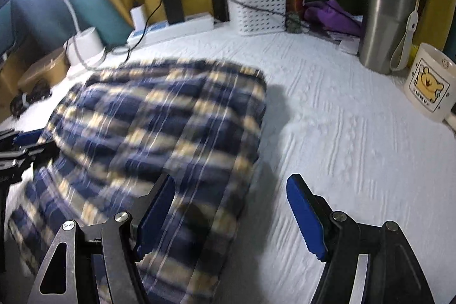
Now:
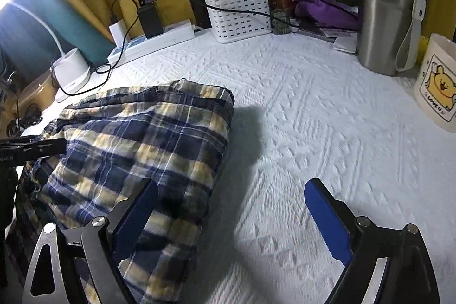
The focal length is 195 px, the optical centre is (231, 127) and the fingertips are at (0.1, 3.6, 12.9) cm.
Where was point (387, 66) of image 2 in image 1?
[383, 66]
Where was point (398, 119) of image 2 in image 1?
[391, 108]
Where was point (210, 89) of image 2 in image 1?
[248, 68]
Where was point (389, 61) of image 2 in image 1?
[385, 62]
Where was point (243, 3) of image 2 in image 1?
[265, 3]
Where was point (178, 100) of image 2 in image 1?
[224, 72]
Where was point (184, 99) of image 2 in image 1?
[230, 72]
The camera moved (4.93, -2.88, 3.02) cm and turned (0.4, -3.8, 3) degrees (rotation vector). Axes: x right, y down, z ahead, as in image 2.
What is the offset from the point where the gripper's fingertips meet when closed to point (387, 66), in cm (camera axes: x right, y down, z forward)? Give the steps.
Match in image 1: (383, 66)
Lens distortion: too large to triangulate
Depth by eye: about 18.2 cm
Right of the camera: about 20.0 cm
Down from the camera: about -7.8 cm
Offset = (right, down, depth) - fingertips = (20.0, -7.8, 18.2) - (0.1, 3.6, 12.9) = (19.9, -11.4, 5.3) cm
Would the fingertips close on that exact spot? no
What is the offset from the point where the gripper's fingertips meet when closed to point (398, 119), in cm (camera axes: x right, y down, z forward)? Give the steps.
Match in image 1: (391, 108)
Lens distortion: too large to triangulate
Depth by eye: about 14.9 cm
Right of the camera: about 17.5 cm
Down from the camera: about -0.8 cm
Offset = (right, down, depth) - fingertips = (17.5, -0.8, 14.9) - (0.1, 3.6, 12.9) = (17.4, -4.4, 2.0) cm
Would the fingertips close on that exact spot? no
